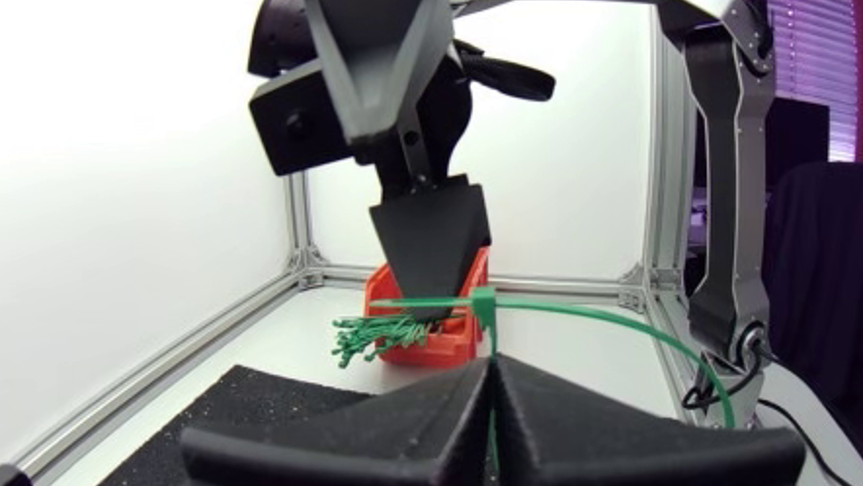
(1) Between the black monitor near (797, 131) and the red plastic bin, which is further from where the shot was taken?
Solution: black monitor
